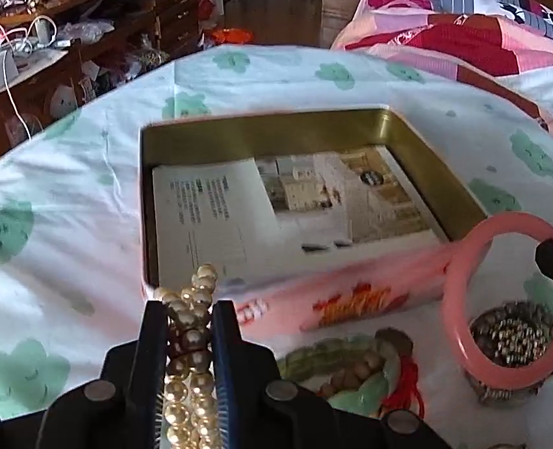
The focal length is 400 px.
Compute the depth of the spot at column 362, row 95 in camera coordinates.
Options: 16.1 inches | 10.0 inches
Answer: 16.1 inches
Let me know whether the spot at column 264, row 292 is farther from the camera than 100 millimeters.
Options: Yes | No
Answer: Yes
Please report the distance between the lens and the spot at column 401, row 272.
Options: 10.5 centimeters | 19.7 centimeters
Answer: 19.7 centimeters
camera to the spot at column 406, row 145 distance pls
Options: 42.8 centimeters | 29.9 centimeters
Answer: 29.9 centimeters
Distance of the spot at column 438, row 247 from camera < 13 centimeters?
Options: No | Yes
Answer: No
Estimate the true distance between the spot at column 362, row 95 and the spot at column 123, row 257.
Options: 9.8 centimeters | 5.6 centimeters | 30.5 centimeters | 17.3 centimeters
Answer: 30.5 centimeters
